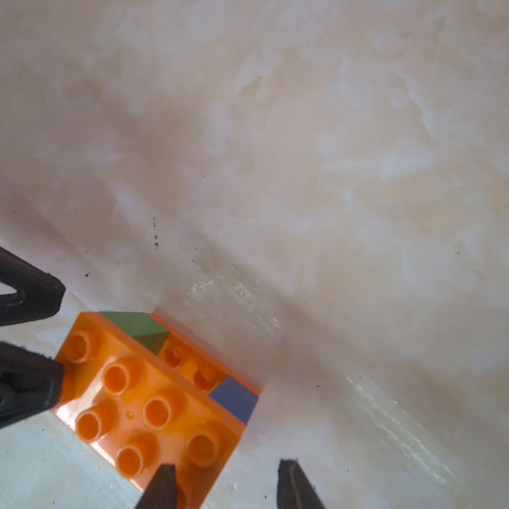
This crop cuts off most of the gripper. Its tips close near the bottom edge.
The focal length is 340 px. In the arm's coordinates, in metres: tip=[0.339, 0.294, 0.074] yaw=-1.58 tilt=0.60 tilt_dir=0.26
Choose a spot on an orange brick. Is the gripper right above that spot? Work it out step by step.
Orange brick: pixel (151, 421)
Where the gripper would land: (227, 480)
Gap right in the picture: about -0.023 m
Gap up in the picture: about 0.014 m
Picture right, in the arm's axes = (cos(yaw), sin(yaw)) = (cos(-1.58), sin(-1.58)) = (-0.009, -1.000)
Picture up, in the arm's axes = (-sin(yaw), cos(yaw)) = (1.000, -0.009)
Move = gap right * picture right + gap up * picture up = -0.023 * (-0.009, -1.000) + 0.014 * (1.000, -0.009) = (0.014, 0.023) m
New position = tip + move = (0.339, 0.294) + (0.014, 0.023) = (0.353, 0.317) m
Distance to move = sqrt(0.014^2 + 0.023^2) = 0.027 m
Lined up (within 0.02 m)? 0.027 >= 0.02, so no
